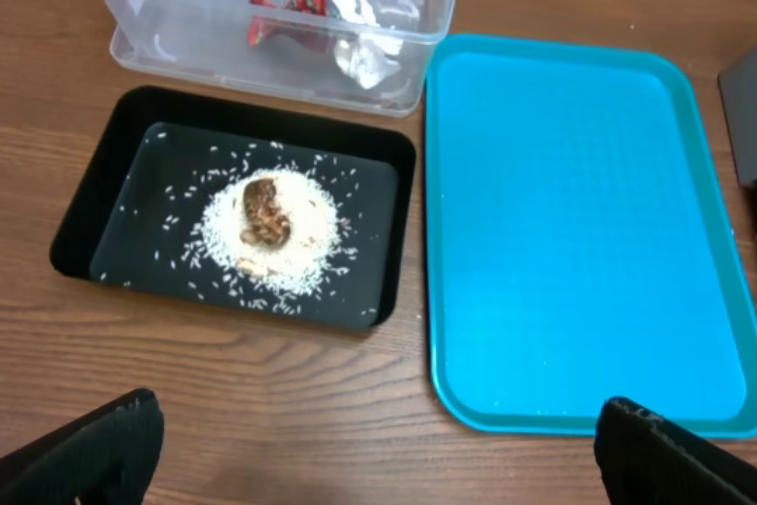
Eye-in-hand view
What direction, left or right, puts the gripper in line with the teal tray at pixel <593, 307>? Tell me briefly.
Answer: Easy: right.
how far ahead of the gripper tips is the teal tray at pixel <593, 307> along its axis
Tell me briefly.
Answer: Approx. 27.9 centimeters.
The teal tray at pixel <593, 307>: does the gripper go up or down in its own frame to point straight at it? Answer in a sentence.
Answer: Move down.
